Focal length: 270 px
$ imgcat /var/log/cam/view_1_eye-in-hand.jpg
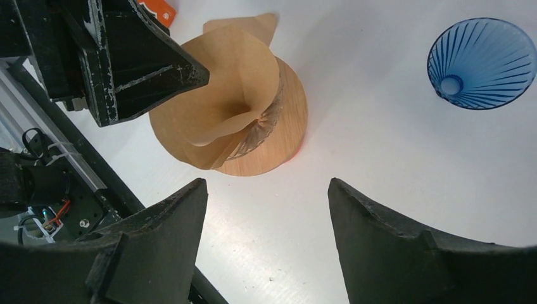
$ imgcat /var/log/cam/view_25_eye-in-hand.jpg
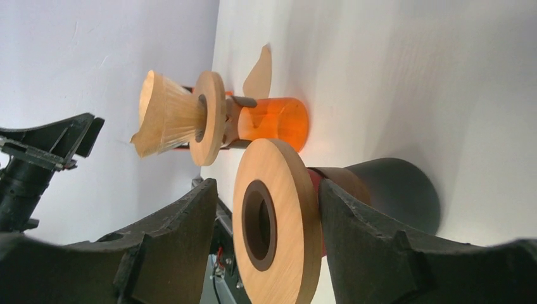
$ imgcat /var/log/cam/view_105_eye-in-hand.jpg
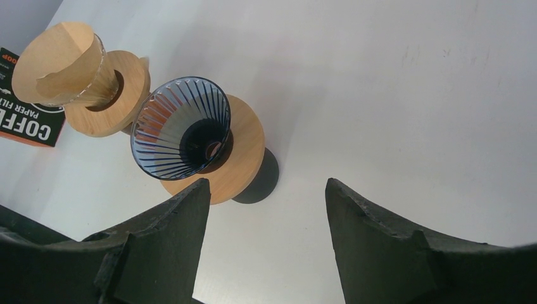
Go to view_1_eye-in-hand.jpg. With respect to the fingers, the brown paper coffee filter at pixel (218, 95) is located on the left.
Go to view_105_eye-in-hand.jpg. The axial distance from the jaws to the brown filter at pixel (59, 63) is 168 mm.
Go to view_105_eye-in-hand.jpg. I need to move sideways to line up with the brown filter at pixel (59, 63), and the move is 218 mm to the left.
